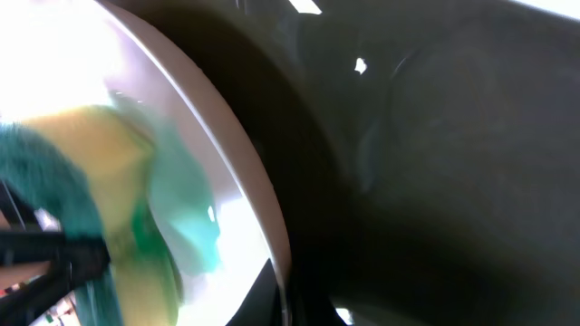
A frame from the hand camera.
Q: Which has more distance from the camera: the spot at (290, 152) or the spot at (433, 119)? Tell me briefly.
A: The farther one is the spot at (290, 152).
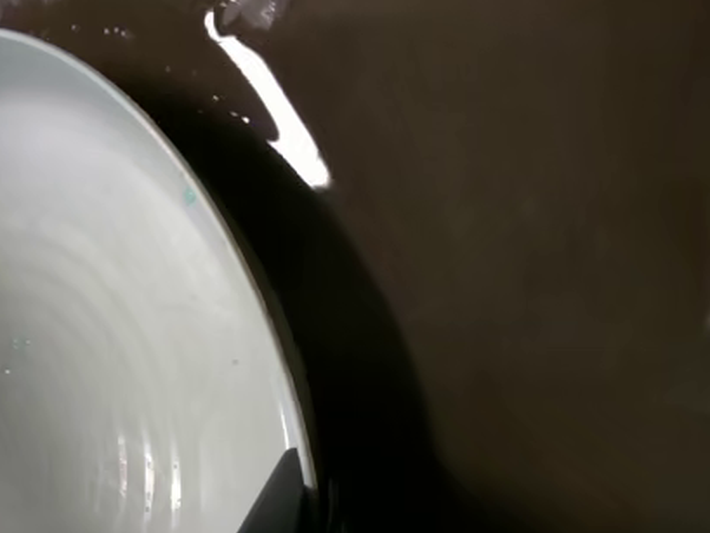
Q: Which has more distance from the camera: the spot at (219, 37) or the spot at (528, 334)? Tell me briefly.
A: The farther one is the spot at (219, 37).
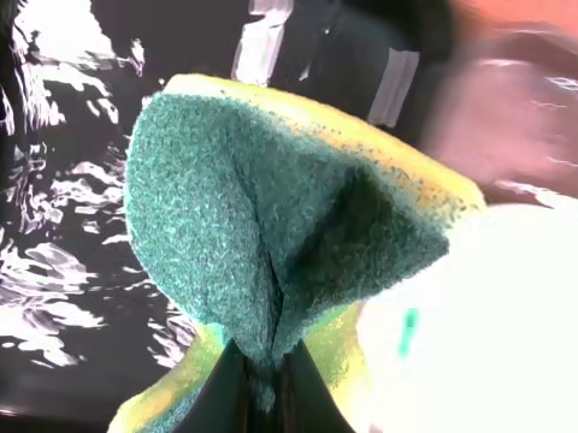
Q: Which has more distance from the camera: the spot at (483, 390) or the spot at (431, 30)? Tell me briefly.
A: The farther one is the spot at (483, 390).
